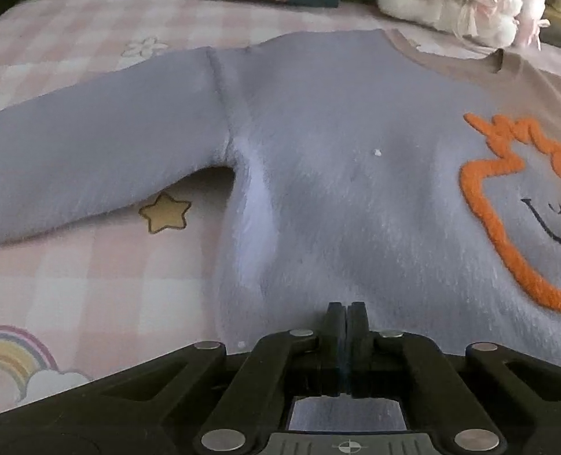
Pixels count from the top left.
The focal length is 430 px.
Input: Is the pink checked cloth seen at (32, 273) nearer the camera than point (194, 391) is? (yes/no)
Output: no
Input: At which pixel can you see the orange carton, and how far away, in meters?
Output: not found
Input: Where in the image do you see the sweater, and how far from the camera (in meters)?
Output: (350, 180), 0.21 metres
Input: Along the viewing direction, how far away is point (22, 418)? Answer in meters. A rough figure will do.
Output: 0.06 metres
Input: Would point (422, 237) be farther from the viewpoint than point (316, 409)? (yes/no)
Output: yes
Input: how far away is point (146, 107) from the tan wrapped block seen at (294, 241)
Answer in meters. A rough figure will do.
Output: not visible
